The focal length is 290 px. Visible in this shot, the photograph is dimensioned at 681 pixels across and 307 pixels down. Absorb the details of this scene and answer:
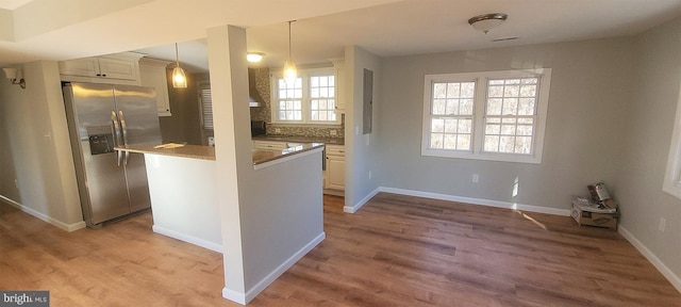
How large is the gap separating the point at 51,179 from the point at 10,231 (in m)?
0.71

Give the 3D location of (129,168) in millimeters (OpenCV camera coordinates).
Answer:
(-2645, 193, 3588)

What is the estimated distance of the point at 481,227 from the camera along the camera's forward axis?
3.36 meters

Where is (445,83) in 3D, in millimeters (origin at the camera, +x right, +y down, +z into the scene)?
(1512, -1005, 4133)

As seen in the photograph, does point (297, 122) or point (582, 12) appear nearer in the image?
point (582, 12)

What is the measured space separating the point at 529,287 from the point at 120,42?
3838mm

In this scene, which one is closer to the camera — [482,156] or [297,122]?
[482,156]

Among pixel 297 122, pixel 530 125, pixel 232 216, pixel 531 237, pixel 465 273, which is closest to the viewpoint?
pixel 232 216

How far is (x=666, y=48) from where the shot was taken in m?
2.58

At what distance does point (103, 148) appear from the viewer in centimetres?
336

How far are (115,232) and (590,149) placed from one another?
565 cm

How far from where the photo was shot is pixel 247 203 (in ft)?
6.73

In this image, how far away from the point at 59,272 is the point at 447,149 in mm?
4541

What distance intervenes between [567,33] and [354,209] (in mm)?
3120

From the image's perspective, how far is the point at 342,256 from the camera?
108 inches

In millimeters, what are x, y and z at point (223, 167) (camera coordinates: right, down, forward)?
(-798, 98, 1963)

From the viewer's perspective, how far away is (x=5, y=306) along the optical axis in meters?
2.06

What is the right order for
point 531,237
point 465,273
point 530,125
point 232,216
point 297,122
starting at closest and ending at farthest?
point 232,216, point 465,273, point 531,237, point 530,125, point 297,122

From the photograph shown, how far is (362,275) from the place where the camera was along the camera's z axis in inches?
95.6

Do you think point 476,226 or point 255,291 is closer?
point 255,291

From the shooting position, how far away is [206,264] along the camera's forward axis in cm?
259

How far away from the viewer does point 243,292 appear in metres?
2.09

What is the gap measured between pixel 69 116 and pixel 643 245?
6.08 m
